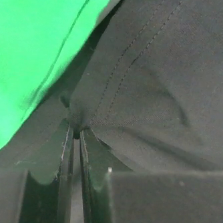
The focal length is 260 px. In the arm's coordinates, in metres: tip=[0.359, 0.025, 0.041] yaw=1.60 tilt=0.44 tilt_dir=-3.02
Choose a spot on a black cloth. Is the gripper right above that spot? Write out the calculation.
Black cloth: pixel (149, 66)
Spot straight below the gripper: (75, 124)
Error right in the picture ≈ 0.041 m
Error up in the picture ≈ 0.033 m
Picture right, in the arm's axes = (cos(yaw), sin(yaw)) = (cos(1.60), sin(1.60)) = (-0.029, 1.000)
Picture up, in the arm's axes = (-sin(yaw), cos(yaw)) = (-1.000, -0.029)
Move = error right · picture right + error up · picture up = 0.041 · (-0.029, 1.000) + 0.033 · (-1.000, -0.029) = (-0.034, 0.040) m
New position = tip + move = (0.359, 0.025) + (-0.034, 0.040) = (0.325, 0.065) m
Length of the move = √((-0.034)² + 0.040²) = 0.052 m
Lined up (within 0.02 m)? 0.052 ≥ 0.02, so no
